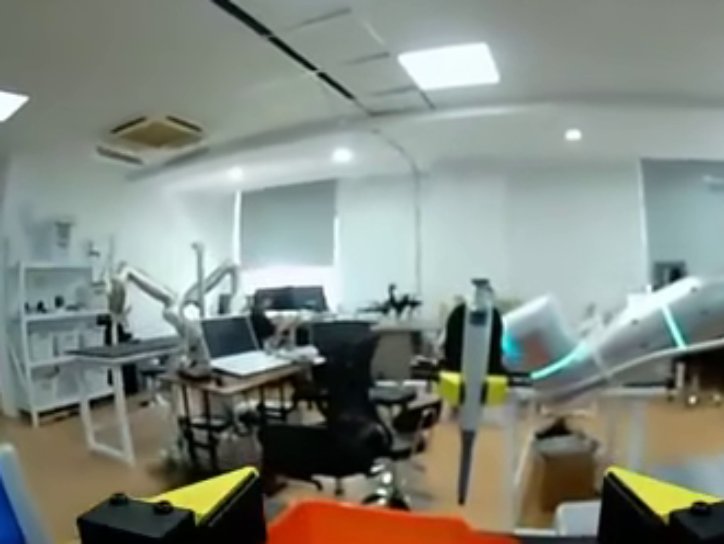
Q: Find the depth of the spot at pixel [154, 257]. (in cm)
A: 537 centimetres.
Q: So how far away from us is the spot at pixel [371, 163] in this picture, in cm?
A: 519 centimetres.
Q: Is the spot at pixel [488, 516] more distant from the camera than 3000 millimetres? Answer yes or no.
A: No.
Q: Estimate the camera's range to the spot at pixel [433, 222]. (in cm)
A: 522 centimetres.
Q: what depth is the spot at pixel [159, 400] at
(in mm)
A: 4347 millimetres.
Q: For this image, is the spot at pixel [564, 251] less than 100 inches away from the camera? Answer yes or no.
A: No.
